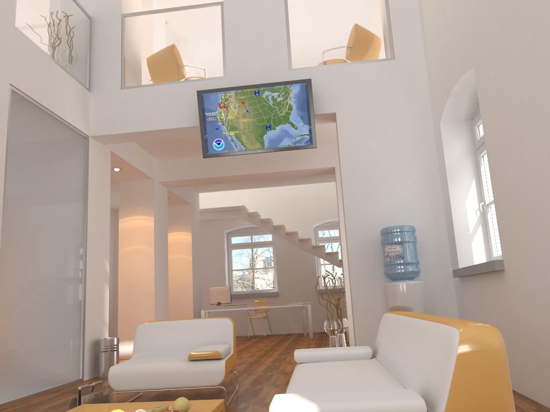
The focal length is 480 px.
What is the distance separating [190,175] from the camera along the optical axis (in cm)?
845

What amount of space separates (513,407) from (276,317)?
1039 cm

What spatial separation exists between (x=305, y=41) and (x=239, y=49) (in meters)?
0.86

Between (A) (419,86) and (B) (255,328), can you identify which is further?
(B) (255,328)

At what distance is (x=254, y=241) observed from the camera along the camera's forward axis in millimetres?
14245

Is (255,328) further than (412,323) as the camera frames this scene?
Yes

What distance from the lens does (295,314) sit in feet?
38.2

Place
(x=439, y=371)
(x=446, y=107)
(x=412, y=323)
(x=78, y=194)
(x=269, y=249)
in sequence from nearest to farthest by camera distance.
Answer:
(x=439, y=371), (x=412, y=323), (x=446, y=107), (x=78, y=194), (x=269, y=249)

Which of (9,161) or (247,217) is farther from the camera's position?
(247,217)

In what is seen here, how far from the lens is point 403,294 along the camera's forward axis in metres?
4.85

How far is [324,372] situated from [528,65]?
89.6 inches

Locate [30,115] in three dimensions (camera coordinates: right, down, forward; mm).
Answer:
(-2531, -944, 4938)

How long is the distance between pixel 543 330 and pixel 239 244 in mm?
9779

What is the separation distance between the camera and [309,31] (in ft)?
19.9

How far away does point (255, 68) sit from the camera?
6.02m

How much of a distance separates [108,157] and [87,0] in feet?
7.08

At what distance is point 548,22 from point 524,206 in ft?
3.87

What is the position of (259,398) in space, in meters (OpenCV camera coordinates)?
(-0.13, 1.59, 3.91)

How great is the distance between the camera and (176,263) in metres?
10.3

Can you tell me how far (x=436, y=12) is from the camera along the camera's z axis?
199 inches

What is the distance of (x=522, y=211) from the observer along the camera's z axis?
3.25 m

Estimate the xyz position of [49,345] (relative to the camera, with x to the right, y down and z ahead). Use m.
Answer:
(-2.34, 1.45, 4.95)

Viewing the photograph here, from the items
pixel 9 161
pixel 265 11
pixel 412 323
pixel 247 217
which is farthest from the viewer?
pixel 247 217
